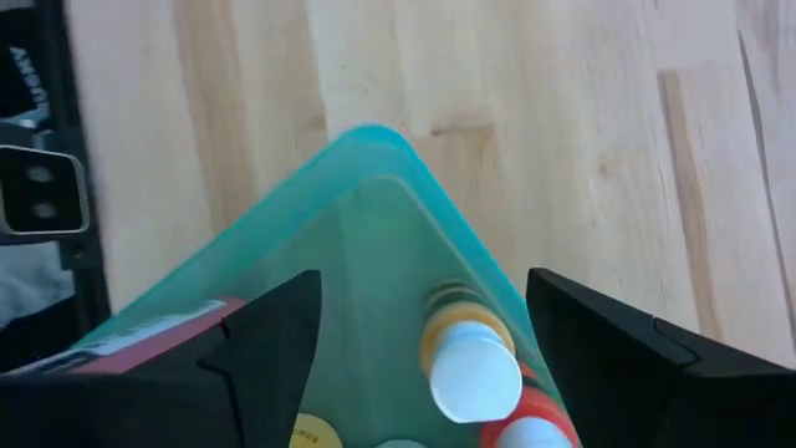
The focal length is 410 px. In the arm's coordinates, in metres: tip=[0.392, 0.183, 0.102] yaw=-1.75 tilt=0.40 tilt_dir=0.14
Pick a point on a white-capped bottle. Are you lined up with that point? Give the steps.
White-capped bottle: at (476, 371)
Where the gripper would land: (443, 259)
Gap right in the image: about 0.012 m
Gap up in the image: about -0.025 m
Image right, in the arm's axes = (cos(yaw), sin(yaw)) = (cos(-1.75), sin(-1.75)) = (-0.178, -0.984)
Image up, in the arm's axes = (-sin(yaw), cos(yaw)) = (0.984, -0.178)
Move = gap right * image right + gap up * image up = 0.012 * (-0.178, -0.984) + (-0.025) * (0.984, -0.178) = (-0.027, -0.007) m
Target = tip + move = (0.392, 0.183) + (-0.027, -0.007) = (0.365, 0.176) m
Length of the move = sqrt((-0.027)^2 + (-0.007)^2) = 0.028 m
Lined up (within 0.02 m)? 0.028 >= 0.02, so no
